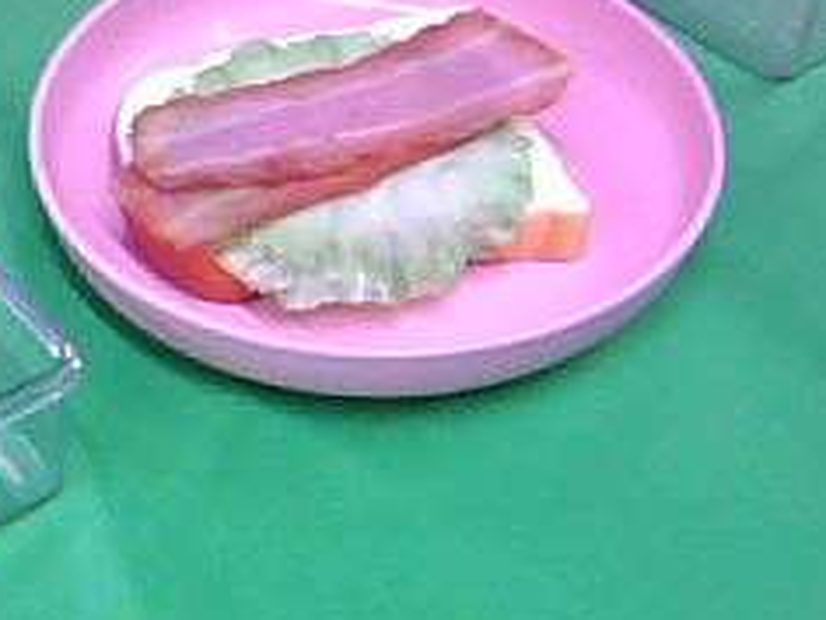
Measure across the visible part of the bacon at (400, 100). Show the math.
Physical size ≈ 13.6 cm
Endpoints: (145, 178), (561, 52)
Size in the image = √((561 - 145)² + (178 - 52)²) = 435 px
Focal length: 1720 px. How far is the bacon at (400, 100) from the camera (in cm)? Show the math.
Distance = focal length · physical size / size in the image = 1720 · 13.6 / 435 = 53.8 cm
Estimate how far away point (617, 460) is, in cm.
47.8
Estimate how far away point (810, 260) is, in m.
0.531
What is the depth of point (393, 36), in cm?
56.8
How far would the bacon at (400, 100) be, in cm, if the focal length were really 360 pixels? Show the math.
Distance = focal length · physical size / size in the image = 360 · 13.6 / 435 = 11.3 cm
